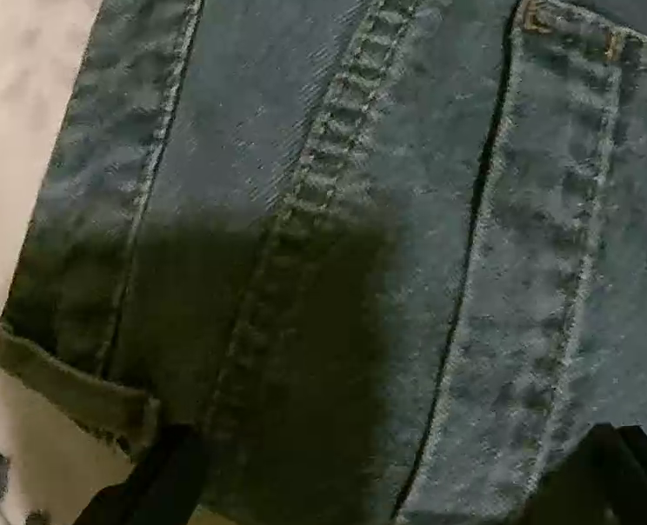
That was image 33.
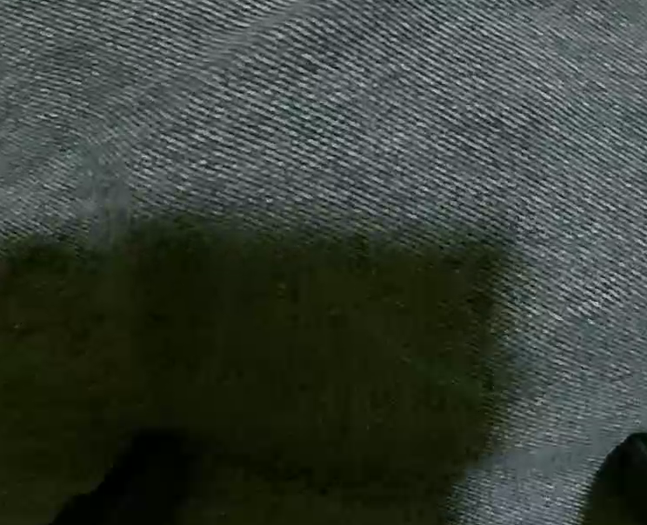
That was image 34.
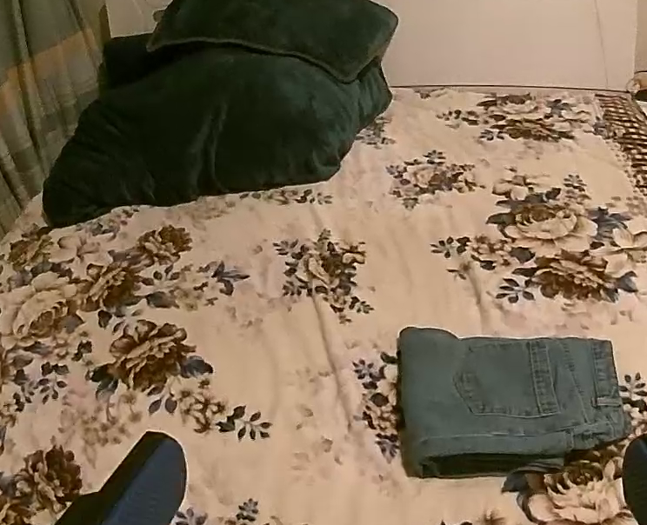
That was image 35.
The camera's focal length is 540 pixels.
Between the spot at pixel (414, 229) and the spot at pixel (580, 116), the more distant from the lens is the spot at pixel (580, 116).
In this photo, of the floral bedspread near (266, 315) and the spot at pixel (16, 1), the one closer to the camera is the floral bedspread near (266, 315).
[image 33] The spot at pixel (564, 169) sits 4.4 inches from the camera.
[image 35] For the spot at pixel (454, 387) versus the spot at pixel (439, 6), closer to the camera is the spot at pixel (454, 387).
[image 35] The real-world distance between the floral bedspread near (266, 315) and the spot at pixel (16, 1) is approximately 54.7 inches.
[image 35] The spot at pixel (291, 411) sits 31.0 inches from the camera.
